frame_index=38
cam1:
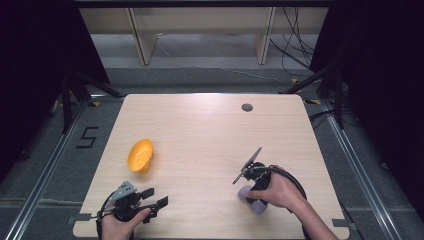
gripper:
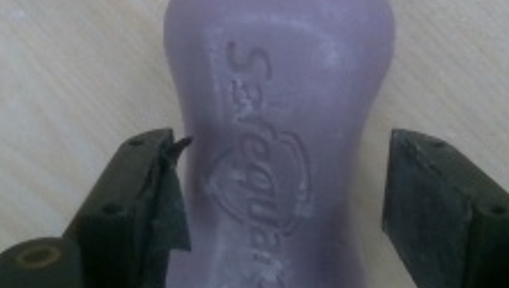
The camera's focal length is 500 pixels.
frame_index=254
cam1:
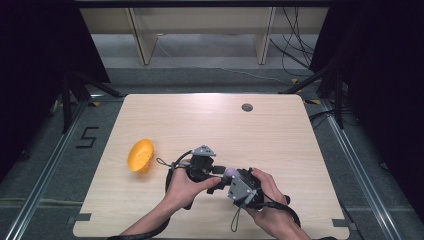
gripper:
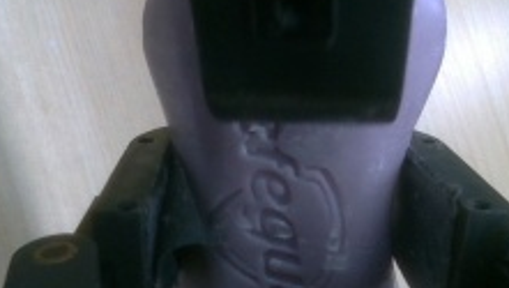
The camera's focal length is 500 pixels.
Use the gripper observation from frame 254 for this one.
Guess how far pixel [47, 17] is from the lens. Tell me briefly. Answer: Approximately 184 mm.
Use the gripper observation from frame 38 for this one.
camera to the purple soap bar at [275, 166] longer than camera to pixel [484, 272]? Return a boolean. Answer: true
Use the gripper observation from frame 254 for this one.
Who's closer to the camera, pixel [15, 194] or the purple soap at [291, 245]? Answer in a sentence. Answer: The purple soap at [291, 245] is closer to the camera.
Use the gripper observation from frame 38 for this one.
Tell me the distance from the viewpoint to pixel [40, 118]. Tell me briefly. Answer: About 139 mm.
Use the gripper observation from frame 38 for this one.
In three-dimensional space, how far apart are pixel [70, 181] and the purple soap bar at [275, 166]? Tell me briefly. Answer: Around 69 mm, point to point.
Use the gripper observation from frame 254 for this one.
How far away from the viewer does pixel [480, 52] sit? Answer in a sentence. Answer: It's roughly 411 mm from the lens.
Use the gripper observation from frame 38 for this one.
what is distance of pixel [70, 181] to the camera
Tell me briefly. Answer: Depth: 143 mm.
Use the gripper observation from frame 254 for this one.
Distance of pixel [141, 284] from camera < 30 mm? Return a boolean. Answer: false
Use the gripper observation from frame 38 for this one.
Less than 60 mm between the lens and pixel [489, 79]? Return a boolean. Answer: false
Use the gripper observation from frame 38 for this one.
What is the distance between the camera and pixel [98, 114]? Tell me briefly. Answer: Roughly 138 mm from the viewpoint.
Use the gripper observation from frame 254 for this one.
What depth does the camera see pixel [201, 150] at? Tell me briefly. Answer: Maybe 72 mm.
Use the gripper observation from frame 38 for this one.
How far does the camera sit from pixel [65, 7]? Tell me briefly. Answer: Maybe 132 mm.
